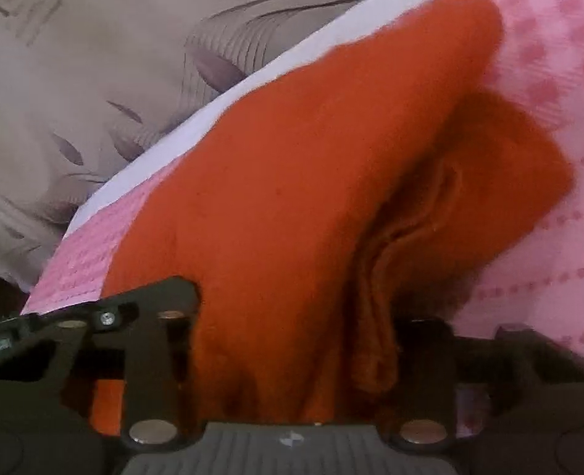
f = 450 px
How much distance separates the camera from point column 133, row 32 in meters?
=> Approx. 0.479 m.
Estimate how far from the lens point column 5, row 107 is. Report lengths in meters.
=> Approx. 0.665 m.
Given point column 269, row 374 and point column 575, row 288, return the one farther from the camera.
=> Point column 575, row 288.
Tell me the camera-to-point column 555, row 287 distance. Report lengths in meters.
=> Approx. 0.115 m.
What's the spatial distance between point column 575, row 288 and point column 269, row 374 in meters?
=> Approx. 0.085 m.
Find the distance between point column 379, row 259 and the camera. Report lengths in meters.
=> Approx. 0.096 m.
